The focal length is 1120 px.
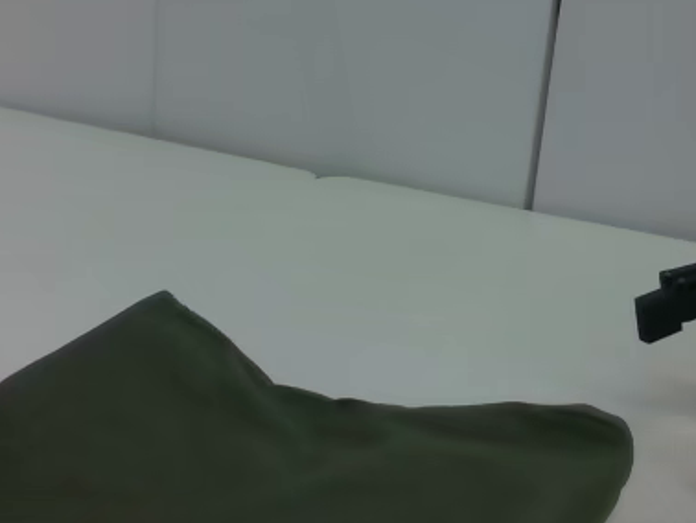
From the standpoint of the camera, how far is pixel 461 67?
2.897 ft

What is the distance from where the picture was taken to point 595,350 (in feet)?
1.997

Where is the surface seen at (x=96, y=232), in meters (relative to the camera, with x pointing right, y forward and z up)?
(-0.167, 0.735, 0.019)

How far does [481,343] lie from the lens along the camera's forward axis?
602 mm

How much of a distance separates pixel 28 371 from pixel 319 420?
140mm

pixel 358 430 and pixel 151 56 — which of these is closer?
pixel 358 430

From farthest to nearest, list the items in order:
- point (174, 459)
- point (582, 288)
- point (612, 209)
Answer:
point (612, 209) → point (582, 288) → point (174, 459)

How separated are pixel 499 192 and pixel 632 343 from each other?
28.8cm

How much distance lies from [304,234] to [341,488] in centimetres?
35.4

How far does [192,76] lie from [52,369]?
1.707 ft

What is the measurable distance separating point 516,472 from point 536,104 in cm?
45.9

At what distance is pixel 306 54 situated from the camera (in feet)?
3.077

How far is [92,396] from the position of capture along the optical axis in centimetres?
49.4

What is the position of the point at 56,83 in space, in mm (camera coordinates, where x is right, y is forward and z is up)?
(-280, 1058, 171)

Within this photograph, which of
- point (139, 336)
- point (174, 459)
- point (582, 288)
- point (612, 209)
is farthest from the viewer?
point (612, 209)

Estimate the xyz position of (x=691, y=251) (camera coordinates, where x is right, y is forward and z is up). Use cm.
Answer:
(24.1, 81.4, 0.8)

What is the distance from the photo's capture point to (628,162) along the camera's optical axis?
2.783 ft

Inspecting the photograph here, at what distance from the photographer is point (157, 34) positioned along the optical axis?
99.5cm

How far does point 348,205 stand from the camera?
0.858 metres

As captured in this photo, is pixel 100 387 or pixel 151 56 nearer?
pixel 100 387

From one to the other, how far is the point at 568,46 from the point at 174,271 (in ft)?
1.183

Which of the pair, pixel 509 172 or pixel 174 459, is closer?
pixel 174 459

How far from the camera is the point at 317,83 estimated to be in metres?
0.941
